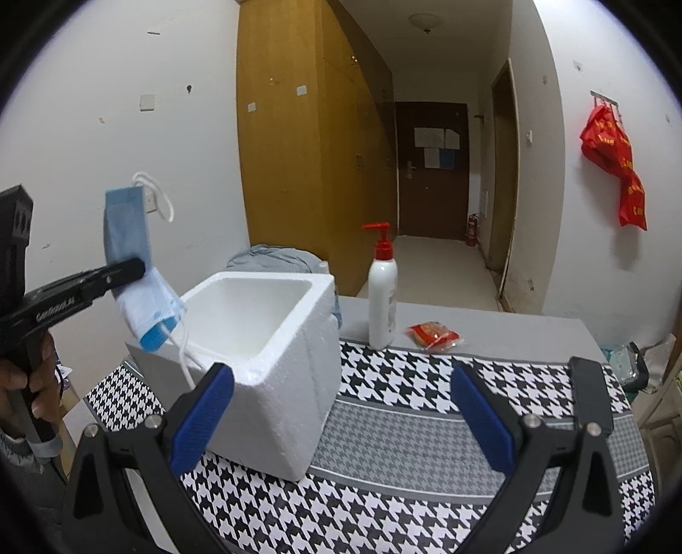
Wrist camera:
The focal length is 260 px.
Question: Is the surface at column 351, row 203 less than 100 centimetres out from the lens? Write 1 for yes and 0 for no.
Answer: 0

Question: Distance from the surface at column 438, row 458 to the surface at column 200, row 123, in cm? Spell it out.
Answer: one hundred sixty-seven centimetres

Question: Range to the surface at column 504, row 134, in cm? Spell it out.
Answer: one hundred eighty-four centimetres

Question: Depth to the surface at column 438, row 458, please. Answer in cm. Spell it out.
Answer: twenty-three centimetres

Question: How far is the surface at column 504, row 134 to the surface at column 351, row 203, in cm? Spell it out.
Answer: one hundred seventy-four centimetres

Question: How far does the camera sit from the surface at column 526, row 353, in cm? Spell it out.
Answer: thirty-six centimetres

